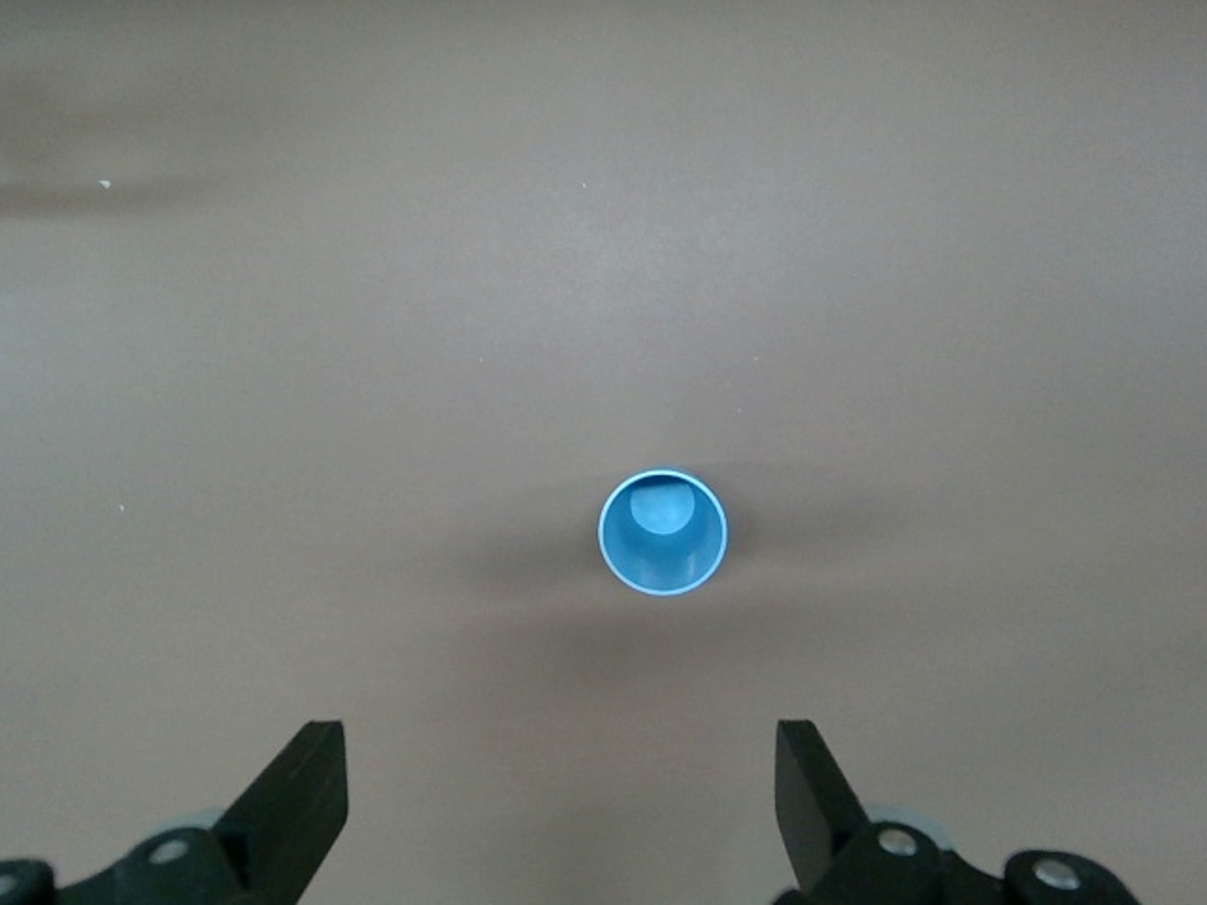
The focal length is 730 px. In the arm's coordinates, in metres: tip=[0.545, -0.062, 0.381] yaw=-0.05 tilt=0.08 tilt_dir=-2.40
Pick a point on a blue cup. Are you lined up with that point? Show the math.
Blue cup: at (664, 534)
Where the gripper would land: (620, 493)
Gap right in the image: about 0.029 m
Gap up in the image: about -0.051 m
Image right, in the arm's axes = (cos(yaw), sin(yaw)) = (cos(-0.05), sin(-0.05)) = (0.999, -0.050)
Image up, in the arm's axes = (-sin(yaw), cos(yaw)) = (0.050, 0.999)
Move = gap right * image right + gap up * image up = 0.029 * (0.999, -0.050) + (-0.051) * (0.050, 0.999) = (0.026, -0.052) m
New position = tip + move = (0.545, -0.062) + (0.026, -0.052) = (0.571, -0.114) m
Distance to move = sqrt(0.026^2 + (-0.052)^2) = 0.058 m
Lined up (within 0.02 m)? 0.058 >= 0.02, so no
